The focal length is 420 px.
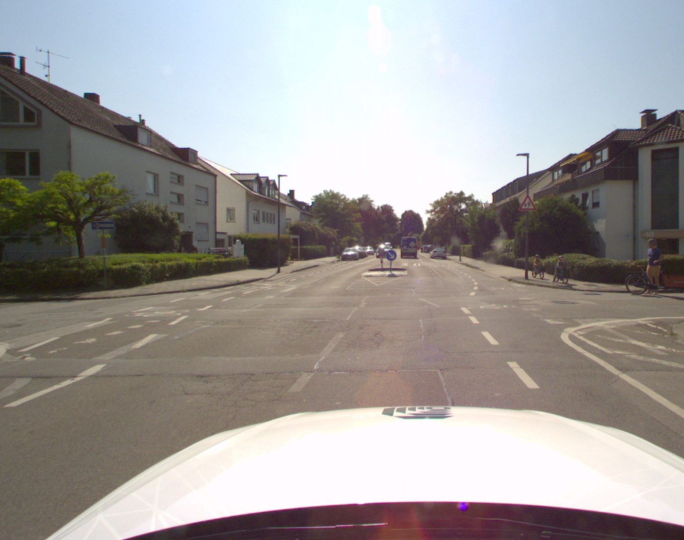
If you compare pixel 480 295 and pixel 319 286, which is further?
pixel 319 286

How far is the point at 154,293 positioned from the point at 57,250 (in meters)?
10.1

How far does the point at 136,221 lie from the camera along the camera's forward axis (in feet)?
83.6

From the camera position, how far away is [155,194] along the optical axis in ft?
98.1

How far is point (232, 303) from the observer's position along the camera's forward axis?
12642mm

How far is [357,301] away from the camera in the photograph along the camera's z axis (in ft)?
38.4

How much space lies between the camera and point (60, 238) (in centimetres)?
2308

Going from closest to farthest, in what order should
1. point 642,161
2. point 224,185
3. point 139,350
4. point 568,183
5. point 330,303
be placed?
1. point 139,350
2. point 330,303
3. point 642,161
4. point 568,183
5. point 224,185

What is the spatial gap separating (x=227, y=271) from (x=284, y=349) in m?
19.9

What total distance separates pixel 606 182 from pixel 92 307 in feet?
87.7

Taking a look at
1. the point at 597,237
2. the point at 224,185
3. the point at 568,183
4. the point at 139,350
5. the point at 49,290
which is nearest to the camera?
the point at 139,350

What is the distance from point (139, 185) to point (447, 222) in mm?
50503

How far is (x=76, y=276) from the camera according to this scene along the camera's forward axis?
16.8 meters

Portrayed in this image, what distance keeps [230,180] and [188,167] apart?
37.2 feet

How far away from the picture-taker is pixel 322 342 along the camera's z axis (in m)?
6.99

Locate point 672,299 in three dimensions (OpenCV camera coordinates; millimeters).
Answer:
(9606, 888, 10879)

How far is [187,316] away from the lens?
10.2 m

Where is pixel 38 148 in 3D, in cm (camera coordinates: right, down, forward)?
(-1444, -596, 2296)

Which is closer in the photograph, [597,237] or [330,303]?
[330,303]

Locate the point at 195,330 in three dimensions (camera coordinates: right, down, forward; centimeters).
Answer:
(-263, 109, 849)

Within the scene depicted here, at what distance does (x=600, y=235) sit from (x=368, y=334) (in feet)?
79.6

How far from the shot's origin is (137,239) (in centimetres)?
2605

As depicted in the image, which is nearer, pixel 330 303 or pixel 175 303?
pixel 330 303
